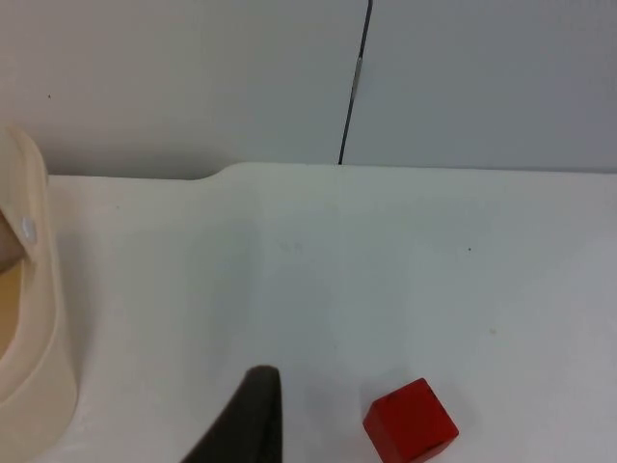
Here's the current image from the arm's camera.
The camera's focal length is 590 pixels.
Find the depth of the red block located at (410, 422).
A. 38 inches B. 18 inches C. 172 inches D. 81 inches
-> B. 18 inches
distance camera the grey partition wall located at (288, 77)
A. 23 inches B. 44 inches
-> A. 23 inches
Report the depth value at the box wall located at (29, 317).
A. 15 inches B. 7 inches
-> A. 15 inches
